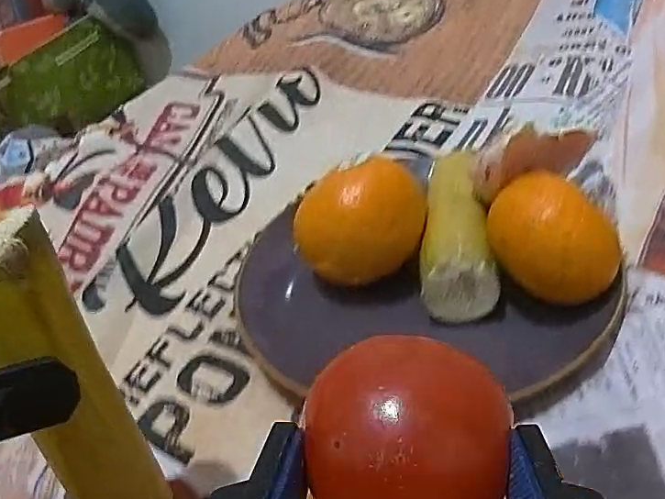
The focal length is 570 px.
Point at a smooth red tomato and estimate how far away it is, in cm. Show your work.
Position in the image: (409, 422)
Endpoints: (305, 443), (507, 443)
Size in pixels = 507 − 305 = 202 px
Actual size ≈ 4.0 cm
Distance from the camera = focal length × actual size ÷ size in pixels = 570 × 4.0 ÷ 202 = 11.3 cm
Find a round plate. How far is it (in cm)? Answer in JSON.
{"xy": [297, 322], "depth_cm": 27.6}
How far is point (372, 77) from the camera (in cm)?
47.4
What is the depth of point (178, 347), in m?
0.286
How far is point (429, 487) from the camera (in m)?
0.102
